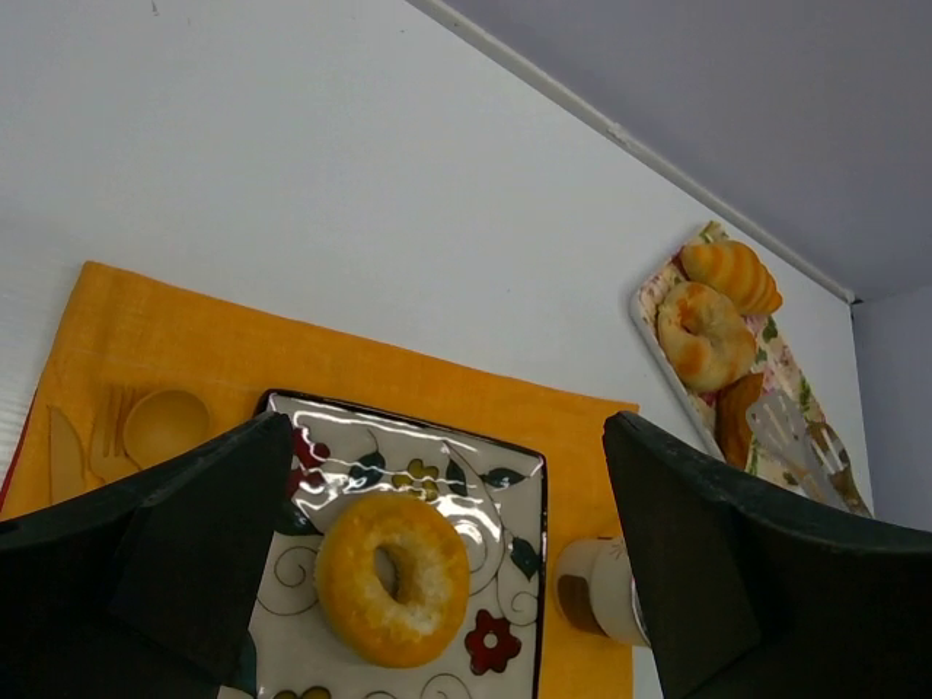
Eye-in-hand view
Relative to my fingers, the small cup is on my right.
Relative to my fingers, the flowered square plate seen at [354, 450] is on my left.
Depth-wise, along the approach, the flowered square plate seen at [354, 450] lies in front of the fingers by 9.0 cm.
